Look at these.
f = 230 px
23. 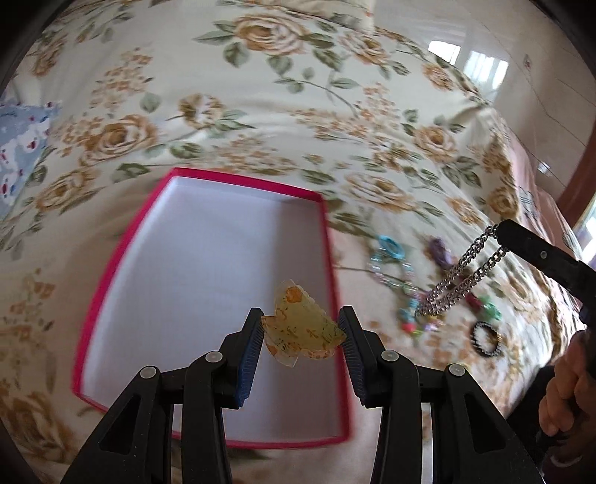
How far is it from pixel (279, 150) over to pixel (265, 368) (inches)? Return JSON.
{"result_in": 15.0}
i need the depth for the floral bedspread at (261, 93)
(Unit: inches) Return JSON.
{"result_in": 16.1}
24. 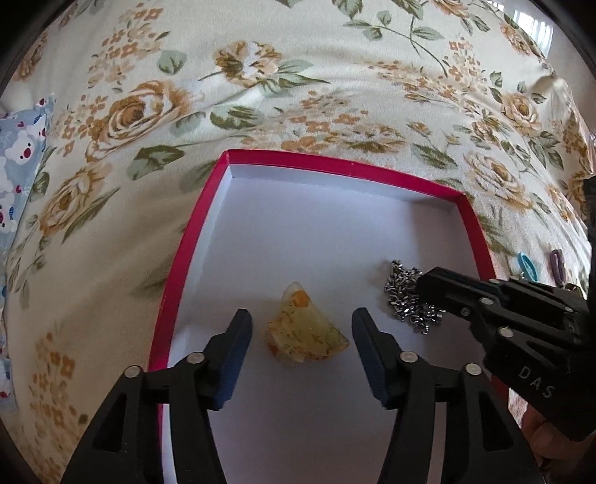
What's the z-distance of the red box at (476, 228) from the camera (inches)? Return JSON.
{"result_in": 6.0}
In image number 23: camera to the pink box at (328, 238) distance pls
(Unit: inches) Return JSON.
{"result_in": 9.9}
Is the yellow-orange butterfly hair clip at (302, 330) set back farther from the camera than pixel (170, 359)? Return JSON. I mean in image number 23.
{"result": false}
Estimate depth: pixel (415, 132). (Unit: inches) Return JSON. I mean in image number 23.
{"result_in": 22.0}
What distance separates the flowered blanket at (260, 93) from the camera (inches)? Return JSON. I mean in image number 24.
{"result_in": 10.3}
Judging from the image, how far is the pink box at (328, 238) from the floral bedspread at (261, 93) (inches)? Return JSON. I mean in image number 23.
{"result_in": 15.4}
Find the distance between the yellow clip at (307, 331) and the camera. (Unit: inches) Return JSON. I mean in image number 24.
{"result_in": 4.2}
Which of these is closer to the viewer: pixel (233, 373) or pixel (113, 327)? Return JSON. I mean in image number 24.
{"result": "pixel (233, 373)"}
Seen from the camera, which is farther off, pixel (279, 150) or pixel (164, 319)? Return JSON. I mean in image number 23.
{"result": "pixel (279, 150)"}
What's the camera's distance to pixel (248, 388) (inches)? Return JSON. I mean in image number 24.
{"result_in": 4.3}
